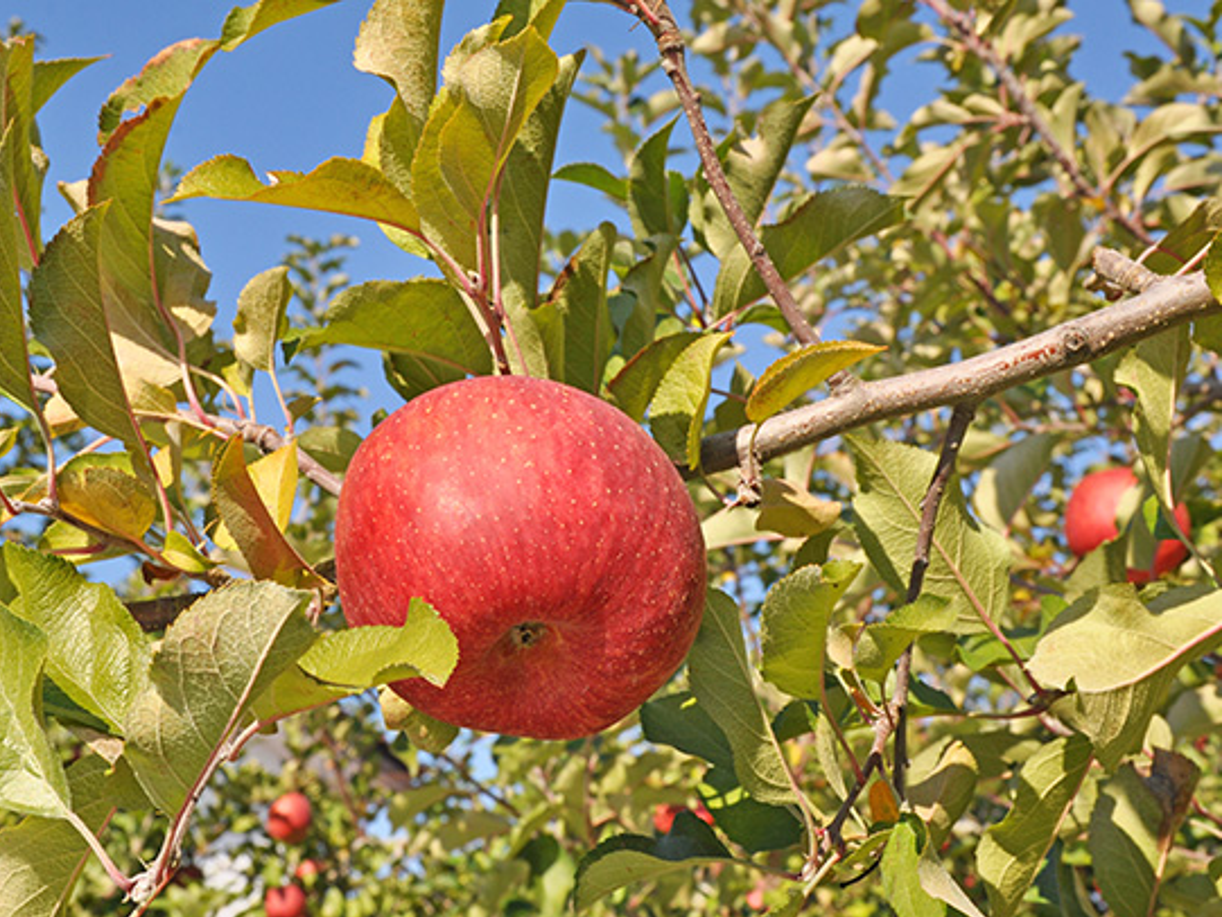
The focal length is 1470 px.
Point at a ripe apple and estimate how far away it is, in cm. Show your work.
Position in the image: (525, 554)
Edges: (385, 423), (665, 680)
Apparent size = √((665 − 385)² + (680 − 423)²) = 380 px
Real size ≈ 8.9 cm
Distance from the camera = focal length × real size / apparent size = 1470 × 8.9 / 380 = 34.4 cm
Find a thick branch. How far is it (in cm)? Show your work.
Position in the image: (967, 373)
Edges: (701, 464), (1211, 297)
Apparent size = √((1211 − 701)² + (464 − 297)²) = 537 px
Real size ≈ 13.5 cm
Distance from the camera = focal length × real size / apparent size = 1470 × 13.5 / 537 = 37.0 cm
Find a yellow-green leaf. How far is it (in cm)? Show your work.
Position in the image: (802, 376)
Edges: (746, 407), (882, 346)
Apparent size = √((882 − 746)² + (407 − 346)²) = 149 px
Real size ≈ 3.6 cm
Distance from the camera = focal length × real size / apparent size = 1470 × 3.6 / 149 = 35.5 cm
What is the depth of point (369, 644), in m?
0.286
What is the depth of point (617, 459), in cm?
35.0
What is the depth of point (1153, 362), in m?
0.421
